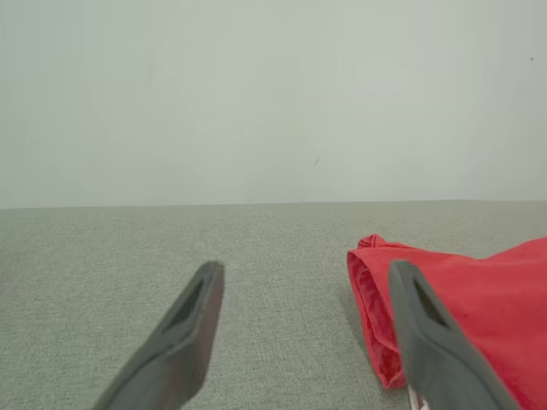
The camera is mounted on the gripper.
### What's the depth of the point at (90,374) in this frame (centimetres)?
24

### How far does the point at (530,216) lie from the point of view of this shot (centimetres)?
49

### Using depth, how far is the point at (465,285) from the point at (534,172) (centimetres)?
64

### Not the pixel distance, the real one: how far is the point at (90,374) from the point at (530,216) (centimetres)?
50

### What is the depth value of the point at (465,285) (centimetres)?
26

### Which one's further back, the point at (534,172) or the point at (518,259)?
point at (534,172)

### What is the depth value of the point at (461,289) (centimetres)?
26

